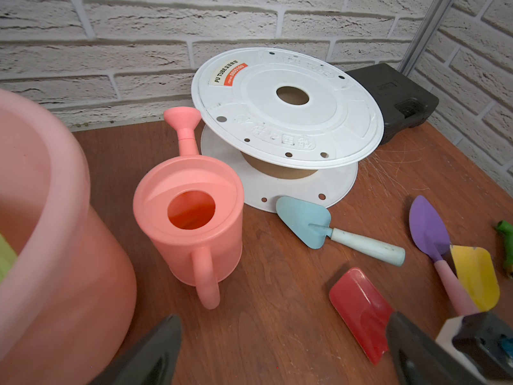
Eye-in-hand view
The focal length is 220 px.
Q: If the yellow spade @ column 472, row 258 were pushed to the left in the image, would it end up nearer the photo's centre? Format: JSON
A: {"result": "yes"}
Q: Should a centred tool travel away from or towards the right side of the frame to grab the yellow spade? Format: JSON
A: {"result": "towards"}
